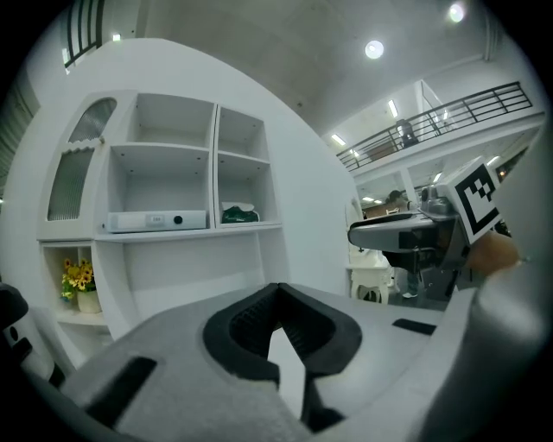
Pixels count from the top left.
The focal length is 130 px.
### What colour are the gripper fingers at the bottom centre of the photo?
Black

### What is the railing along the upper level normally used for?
It keeps people from falling off the edge.

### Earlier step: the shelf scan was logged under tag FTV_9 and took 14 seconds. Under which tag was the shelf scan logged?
FTV_9

### Report the depth value at the spot seen at (239, 214). A rough figure will do.
54 cm.

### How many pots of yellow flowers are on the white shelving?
There is one pot of yellow flowers.

### Of the spot at (381, 198) and the spot at (365, 110), is the latter farther from the camera? Write 1 for yes and 0 for no.
0

